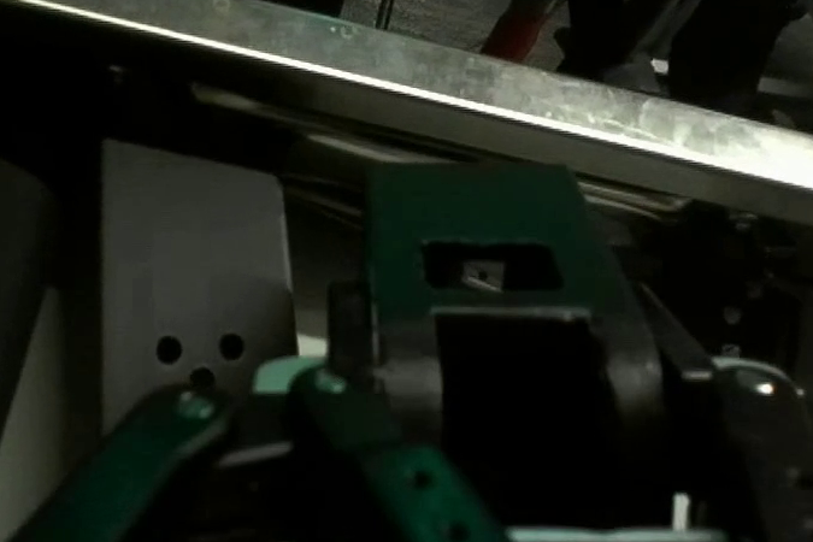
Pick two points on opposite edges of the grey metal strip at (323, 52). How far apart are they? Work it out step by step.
True size ≈ 2.3 cm
Edges: (310, 111), (332, 18)
Apparent size = sqrt((332 - 310)^2 + (111 - 18)^2) = 96 px
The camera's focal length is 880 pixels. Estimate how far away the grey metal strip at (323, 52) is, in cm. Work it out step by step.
Distance = focal length * true size / apparent size = 880 * 2.3 / 96 = 21.1 cm
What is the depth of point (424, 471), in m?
0.10
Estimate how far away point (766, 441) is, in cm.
10.6
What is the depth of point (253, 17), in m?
0.21
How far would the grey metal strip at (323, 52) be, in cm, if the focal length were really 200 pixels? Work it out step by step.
Distance = focal length * true size / apparent size = 200 * 2.3 / 96 = 4.8 cm
